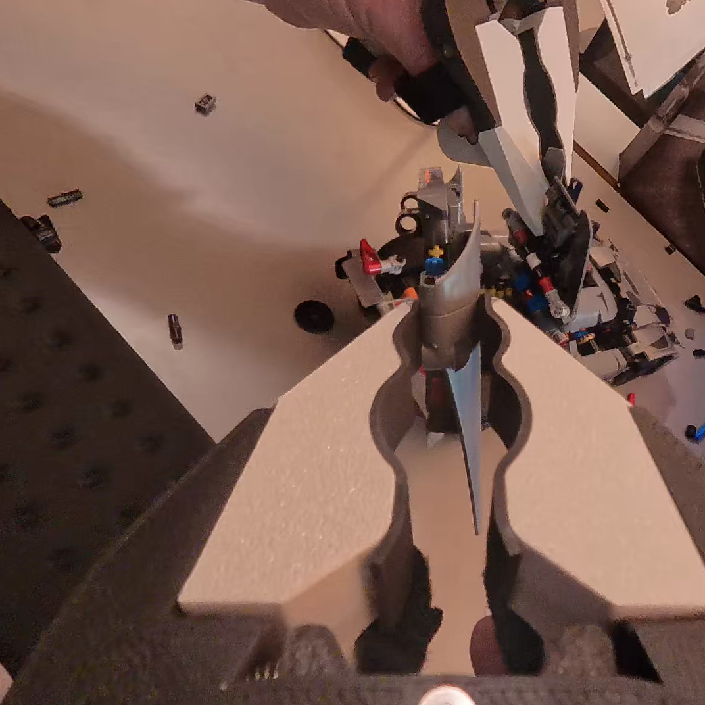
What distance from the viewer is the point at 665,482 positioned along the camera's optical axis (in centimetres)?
7.2

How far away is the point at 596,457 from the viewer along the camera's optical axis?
0.078 meters

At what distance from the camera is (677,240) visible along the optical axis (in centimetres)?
51.9

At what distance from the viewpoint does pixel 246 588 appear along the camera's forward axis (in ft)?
0.224

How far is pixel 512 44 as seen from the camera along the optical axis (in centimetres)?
22.7

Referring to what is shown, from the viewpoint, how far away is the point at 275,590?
0.068 meters

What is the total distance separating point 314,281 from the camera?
354 millimetres

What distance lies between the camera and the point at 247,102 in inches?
16.84

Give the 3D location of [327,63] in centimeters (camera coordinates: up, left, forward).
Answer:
(26.0, 1.6, 49.0)

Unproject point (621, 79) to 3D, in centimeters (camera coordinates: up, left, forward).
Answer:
(70.4, -69.6, 125.4)

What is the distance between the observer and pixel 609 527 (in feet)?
0.220

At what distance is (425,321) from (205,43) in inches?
16.49

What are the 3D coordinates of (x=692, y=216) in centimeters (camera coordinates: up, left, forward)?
(14.4, -35.8, 49.7)

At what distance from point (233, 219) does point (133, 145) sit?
0.253 feet
